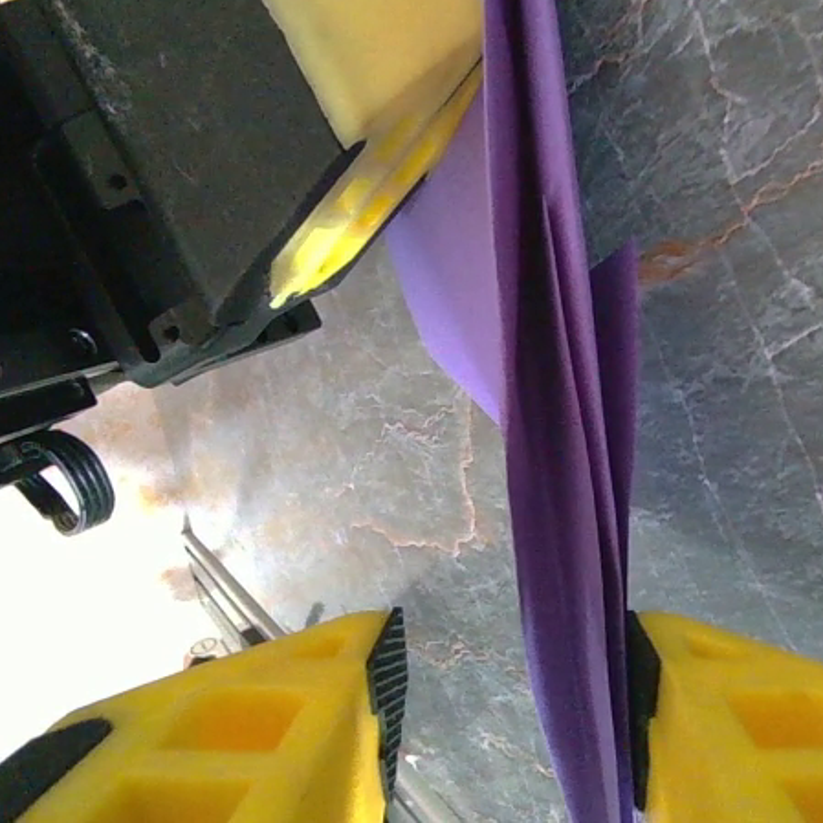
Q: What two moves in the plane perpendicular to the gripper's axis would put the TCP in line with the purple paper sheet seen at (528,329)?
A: right 0.1 in; up 1.3 in
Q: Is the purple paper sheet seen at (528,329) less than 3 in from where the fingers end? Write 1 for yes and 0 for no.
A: 1
